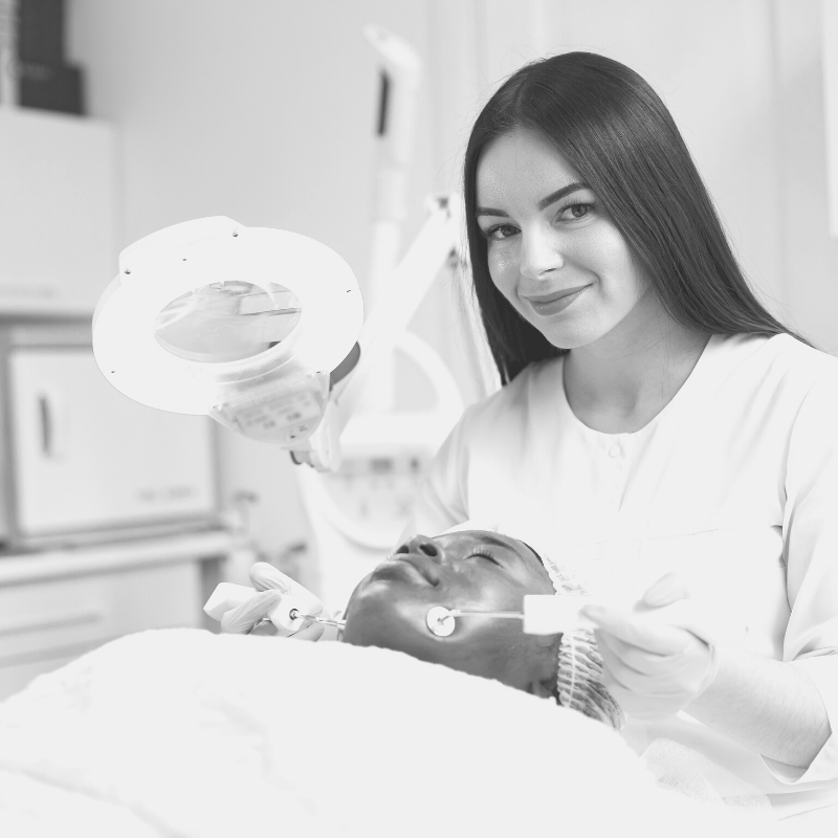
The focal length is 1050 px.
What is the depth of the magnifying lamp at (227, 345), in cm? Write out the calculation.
Endpoints: (109, 284), (344, 357)
Physical span ≈ 25.6 cm
Span in pixels = √((344 - 109)² + (357 - 284)²) = 246 px
Distance = focal length × physical span / span in pixels = 1050 × 25.6 / 246 = 109.3 cm
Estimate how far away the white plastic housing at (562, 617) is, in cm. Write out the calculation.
Endpoints: (523, 625), (592, 624)
Physical span ≈ 5.1 cm
Span in pixels = √((592 - 523)² + (625 - 624)²) = 69 px
Distance = focal length × physical span / span in pixels = 1050 × 5.1 / 69 = 77.6 cm
